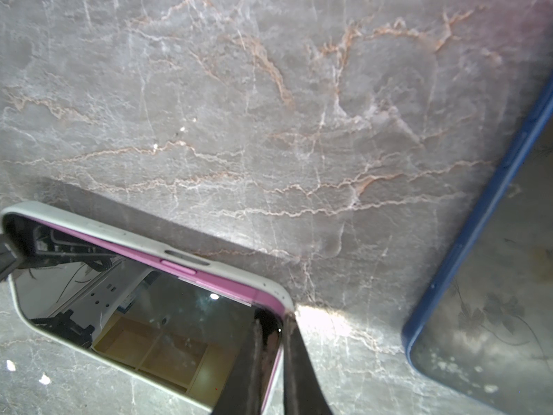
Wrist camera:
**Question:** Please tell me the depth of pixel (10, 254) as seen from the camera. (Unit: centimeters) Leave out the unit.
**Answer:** 10.9

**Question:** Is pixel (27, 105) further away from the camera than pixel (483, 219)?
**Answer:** yes

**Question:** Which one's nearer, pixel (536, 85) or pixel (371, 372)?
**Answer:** pixel (536, 85)

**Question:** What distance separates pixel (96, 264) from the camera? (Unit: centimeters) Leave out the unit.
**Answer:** 11.9

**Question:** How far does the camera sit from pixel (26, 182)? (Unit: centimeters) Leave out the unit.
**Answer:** 12.2

